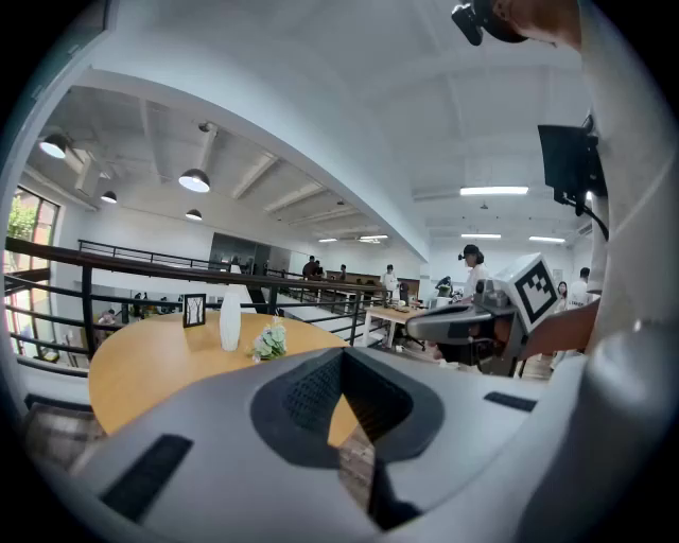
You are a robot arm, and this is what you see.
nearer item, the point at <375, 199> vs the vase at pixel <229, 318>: vase at pixel <229, 318>
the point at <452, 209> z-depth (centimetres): 352
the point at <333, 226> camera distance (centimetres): 592
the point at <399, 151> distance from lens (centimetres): 222
